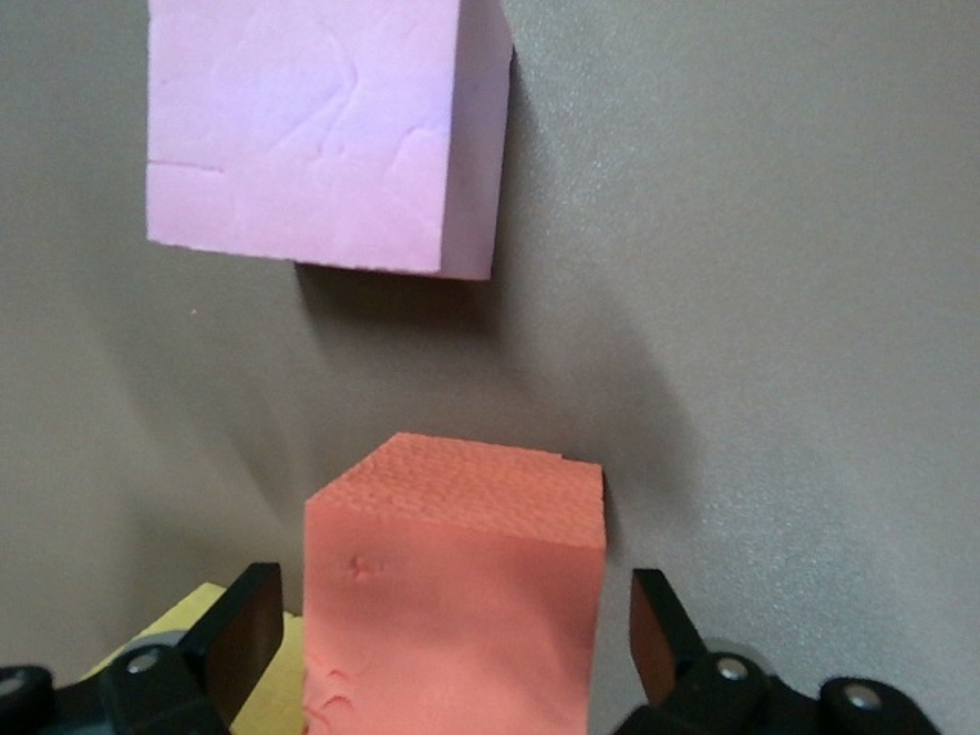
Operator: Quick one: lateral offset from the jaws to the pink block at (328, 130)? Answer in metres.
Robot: Just about 0.019 m left.
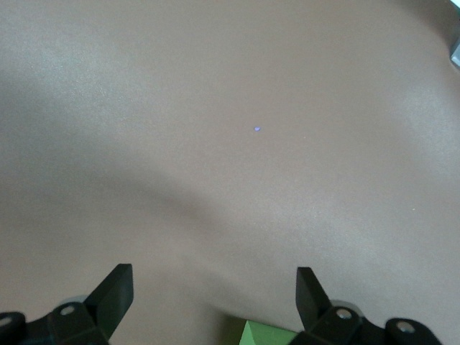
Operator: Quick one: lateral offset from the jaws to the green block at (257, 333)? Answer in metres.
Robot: Just about 0.032 m right.
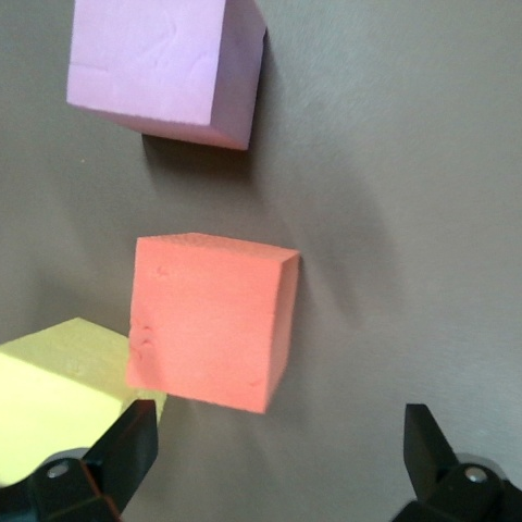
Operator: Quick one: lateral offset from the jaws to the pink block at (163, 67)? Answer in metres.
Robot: Just about 0.044 m left.
